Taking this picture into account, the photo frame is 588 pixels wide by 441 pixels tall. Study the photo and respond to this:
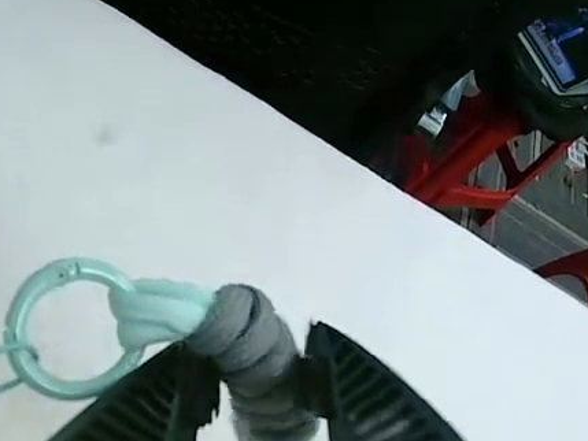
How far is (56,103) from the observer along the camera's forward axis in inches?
14.32

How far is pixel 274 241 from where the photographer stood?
38.1 centimetres

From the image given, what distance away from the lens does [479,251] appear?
1.488ft

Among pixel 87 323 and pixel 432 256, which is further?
pixel 432 256

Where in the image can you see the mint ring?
[66, 326]

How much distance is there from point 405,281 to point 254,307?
29.4cm

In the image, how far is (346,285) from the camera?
1.270 ft

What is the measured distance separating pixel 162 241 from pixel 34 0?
7.11 inches

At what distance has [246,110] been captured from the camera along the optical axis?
1.397 ft

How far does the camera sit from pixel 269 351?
0.399ft

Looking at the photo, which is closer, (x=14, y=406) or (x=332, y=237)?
(x=14, y=406)

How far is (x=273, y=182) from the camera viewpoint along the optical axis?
1.324 feet

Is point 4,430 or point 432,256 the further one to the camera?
point 432,256

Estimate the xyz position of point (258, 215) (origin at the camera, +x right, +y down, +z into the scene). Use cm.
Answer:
(-2.2, -0.3, 38.5)

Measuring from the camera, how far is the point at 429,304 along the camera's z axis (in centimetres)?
40.8

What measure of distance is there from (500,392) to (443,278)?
0.269ft

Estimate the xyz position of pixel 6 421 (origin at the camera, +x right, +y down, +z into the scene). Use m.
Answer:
(-0.127, 0.089, 0.269)

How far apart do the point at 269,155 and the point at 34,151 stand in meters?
0.145
